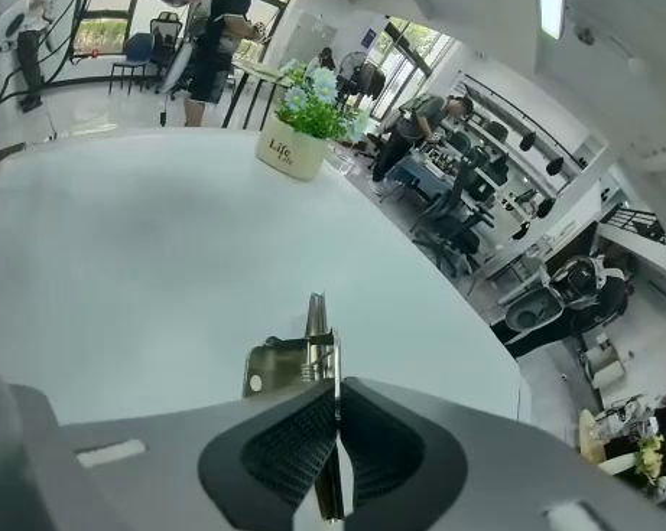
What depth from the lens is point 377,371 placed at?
0.208 m

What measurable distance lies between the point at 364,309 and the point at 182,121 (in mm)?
3153

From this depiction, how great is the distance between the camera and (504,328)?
165.7 centimetres

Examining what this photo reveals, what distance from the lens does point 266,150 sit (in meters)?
0.350

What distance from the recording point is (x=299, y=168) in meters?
0.363

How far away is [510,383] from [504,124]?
11.275ft

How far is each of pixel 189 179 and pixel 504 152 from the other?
10.357ft

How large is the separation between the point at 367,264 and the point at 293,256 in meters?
0.111

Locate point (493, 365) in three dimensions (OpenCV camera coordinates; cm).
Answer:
(27.1, 16.9, 29.8)

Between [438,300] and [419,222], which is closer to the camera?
[438,300]

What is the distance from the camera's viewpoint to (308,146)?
34.1 cm

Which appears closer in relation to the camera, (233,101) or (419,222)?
(233,101)

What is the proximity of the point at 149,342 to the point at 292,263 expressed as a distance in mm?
160

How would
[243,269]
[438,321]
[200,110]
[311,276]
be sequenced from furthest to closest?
[200,110]
[438,321]
[311,276]
[243,269]

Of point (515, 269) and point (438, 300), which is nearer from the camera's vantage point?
point (438, 300)

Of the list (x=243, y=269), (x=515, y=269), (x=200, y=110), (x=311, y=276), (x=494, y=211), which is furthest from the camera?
(x=515, y=269)

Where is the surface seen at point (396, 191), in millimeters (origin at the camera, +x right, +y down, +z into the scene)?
(949, -1127, 3141)

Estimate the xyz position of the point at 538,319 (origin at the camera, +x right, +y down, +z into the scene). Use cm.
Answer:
(155.5, 40.3, 125.8)

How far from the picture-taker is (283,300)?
0.213 metres

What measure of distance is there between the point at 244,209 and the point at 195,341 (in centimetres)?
17.6

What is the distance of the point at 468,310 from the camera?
36.8cm

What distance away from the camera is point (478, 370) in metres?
0.276

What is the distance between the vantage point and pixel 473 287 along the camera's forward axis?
235.4 centimetres
